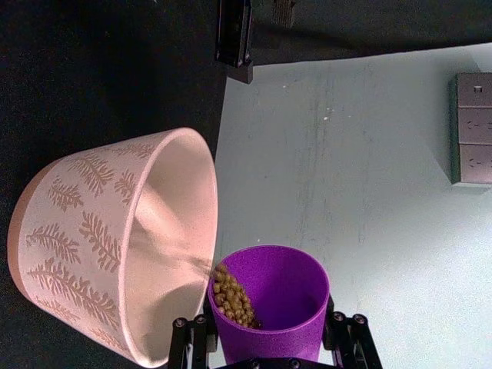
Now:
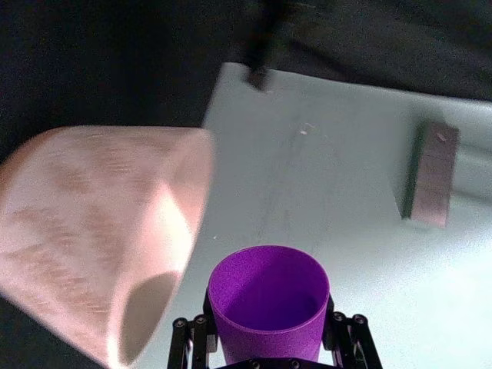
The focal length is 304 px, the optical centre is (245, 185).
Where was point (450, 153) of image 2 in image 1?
[490, 101]
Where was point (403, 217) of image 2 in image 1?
[452, 182]
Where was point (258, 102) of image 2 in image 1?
[274, 100]
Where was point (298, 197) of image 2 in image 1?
[334, 184]
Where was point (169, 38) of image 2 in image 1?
[157, 57]
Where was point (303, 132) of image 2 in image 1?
[325, 118]
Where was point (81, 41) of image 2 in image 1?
[66, 78]
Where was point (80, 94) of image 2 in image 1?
[77, 124]
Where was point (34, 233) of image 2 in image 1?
[46, 249]
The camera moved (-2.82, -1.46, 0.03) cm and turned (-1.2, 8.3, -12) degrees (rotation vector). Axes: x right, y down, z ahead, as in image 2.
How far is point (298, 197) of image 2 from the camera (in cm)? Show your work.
Same point in image 1: (334, 184)
Lens distortion: small
Corrected for the turn = (334, 184) rotated by (1.2, -8.3, 12) degrees = (287, 191)
Parallax in x = 287 - 298 = -11 px
Pixels from centre = 287 - 245 = 42 px
Depth = (focal length × move right - pixels from centre × move ahead) / parallax = (304 × (-2.82) - 42 × 0.03) / (-11) = (-857.28 - 1.26) / (-11) = -858.54 / (-11) = 78.0 cm
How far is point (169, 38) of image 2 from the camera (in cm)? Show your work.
Same point in image 1: (157, 57)
Lens distortion: small
Corrected for the turn = (157, 57) rotated by (1.2, -8.3, 12) degrees = (138, 22)
Parallax in x = 138 - 169 = -31 px
Pixels from centre = 138 - 245 = -107 px
Depth = (focal length × move right - pixels from centre × move ahead) / parallax = (304 × (-2.82) - (-107) × 0.03) / (-31) = (-857.28 - (-3.21)) / (-31) = -854.07 / (-31) = 27.6 cm
